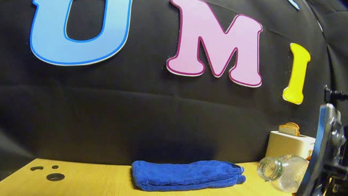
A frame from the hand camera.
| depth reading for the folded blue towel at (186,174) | 47.4 centimetres. |
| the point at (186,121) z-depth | 53.0 centimetres. |
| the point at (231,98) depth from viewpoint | 55.1 centimetres. |
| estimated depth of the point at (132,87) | 46.7 centimetres. |
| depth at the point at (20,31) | 32.8 centimetres. |
